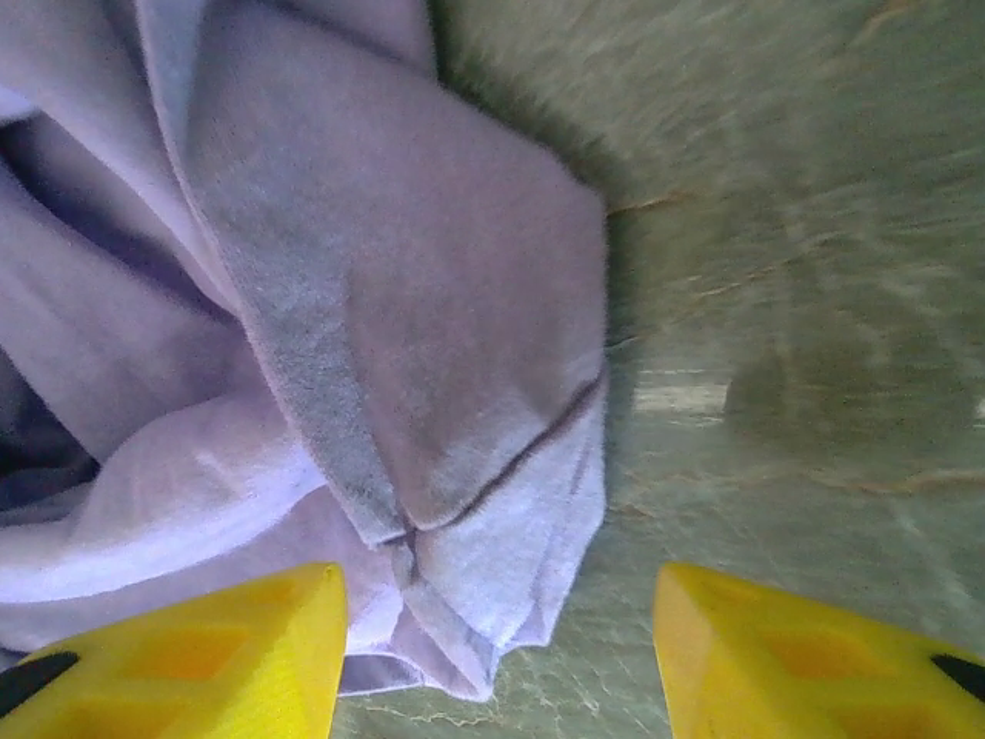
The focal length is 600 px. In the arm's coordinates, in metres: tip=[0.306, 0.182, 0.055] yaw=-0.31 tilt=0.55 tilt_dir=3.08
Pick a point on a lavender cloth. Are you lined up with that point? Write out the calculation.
Lavender cloth: pixel (243, 276)
Where the gripper would land: (554, 513)
Offset right in the picture ≈ -0.041 m
Offset up in the picture ≈ 0.045 m
Picture right, in the arm's axes = (cos(yaw), sin(yaw)) = (cos(-0.31), sin(-0.31)) = (0.952, -0.305)
Picture up, in the arm's axes = (-sin(yaw), cos(yaw)) = (0.305, 0.952)
Move = offset right × picture right + offset up × picture up = -0.041 × (0.952, -0.305) + 0.045 × (0.305, 0.952) = (-0.025, 0.055) m
Target = tip + move = (0.306, 0.182) + (-0.025, 0.055) = (0.281, 0.237) m
Distance to move = √((-0.025)² + 0.055²) = 0.060 m
Lined up (within 0.02 m)? 0.060 ≥ 0.02, so no
